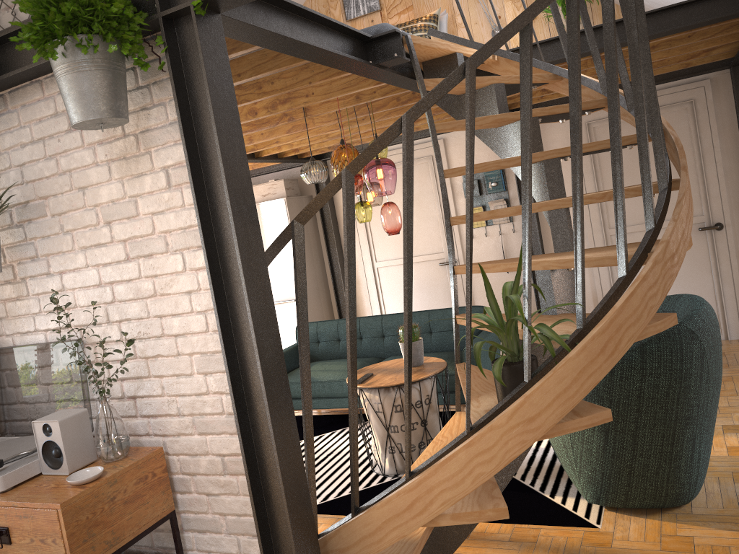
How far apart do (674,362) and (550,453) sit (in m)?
1.36

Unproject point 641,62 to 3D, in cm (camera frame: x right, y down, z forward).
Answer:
(108, -74, 253)

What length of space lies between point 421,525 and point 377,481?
2040 mm

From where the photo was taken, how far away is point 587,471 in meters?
3.13

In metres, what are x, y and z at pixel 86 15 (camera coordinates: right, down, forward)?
(-0.83, -0.69, 1.88)

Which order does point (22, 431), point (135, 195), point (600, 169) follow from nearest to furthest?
point (135, 195) → point (22, 431) → point (600, 169)

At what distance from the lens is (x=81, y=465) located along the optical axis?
2.17 meters

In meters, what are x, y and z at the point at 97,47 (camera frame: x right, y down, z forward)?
(-0.80, -0.60, 1.89)

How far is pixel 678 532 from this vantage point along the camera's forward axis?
287cm

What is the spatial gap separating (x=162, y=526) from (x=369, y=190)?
2.47 metres

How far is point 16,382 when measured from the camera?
8.44ft

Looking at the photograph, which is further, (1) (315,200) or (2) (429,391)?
(2) (429,391)

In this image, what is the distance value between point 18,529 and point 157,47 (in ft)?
5.19

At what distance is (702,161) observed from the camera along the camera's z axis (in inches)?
221

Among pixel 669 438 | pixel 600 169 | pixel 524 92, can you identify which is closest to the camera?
pixel 524 92

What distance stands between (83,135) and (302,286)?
960 millimetres

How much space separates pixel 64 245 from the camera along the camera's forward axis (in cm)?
239

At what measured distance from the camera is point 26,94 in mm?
2382

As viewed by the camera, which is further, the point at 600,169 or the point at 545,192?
the point at 600,169

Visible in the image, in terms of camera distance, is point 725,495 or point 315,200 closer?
point 315,200

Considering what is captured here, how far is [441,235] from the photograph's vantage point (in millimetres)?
6729

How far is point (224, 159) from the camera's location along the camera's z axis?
6.36 ft

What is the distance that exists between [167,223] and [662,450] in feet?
7.87
